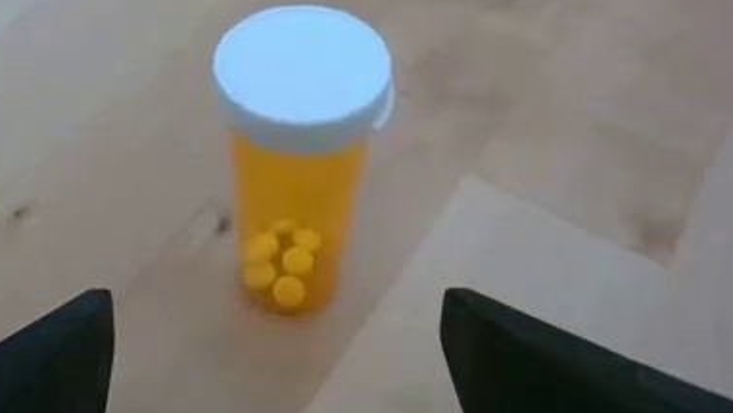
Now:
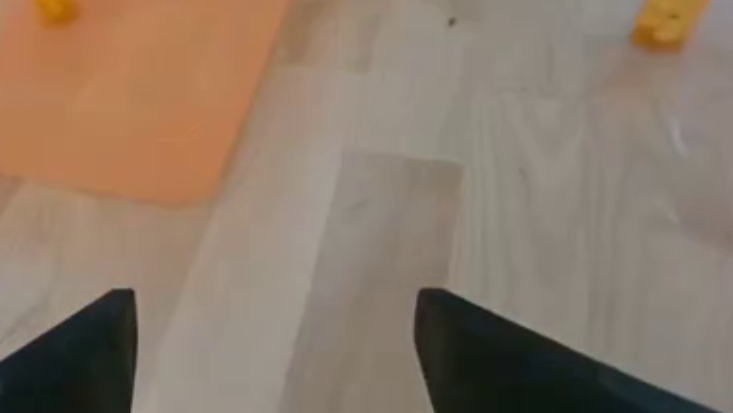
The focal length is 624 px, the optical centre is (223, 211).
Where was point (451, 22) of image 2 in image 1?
out of view
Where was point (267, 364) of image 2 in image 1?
out of view
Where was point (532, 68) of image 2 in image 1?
out of view
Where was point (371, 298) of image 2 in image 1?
out of view
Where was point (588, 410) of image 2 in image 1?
on the gripper
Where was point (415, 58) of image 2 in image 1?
out of view
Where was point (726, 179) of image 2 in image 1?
out of view
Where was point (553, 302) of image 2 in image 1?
out of view
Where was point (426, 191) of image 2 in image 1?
out of view
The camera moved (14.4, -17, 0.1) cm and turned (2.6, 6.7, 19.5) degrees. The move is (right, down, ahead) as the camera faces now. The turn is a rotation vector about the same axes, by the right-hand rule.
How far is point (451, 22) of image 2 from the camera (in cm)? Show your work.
Match in image 1: out of view, so can't triangulate
Estimated depth ≈ 30.4 cm
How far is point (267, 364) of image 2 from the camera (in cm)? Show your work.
Match in image 1: out of view, so can't triangulate
Estimated depth ≈ 21.4 cm
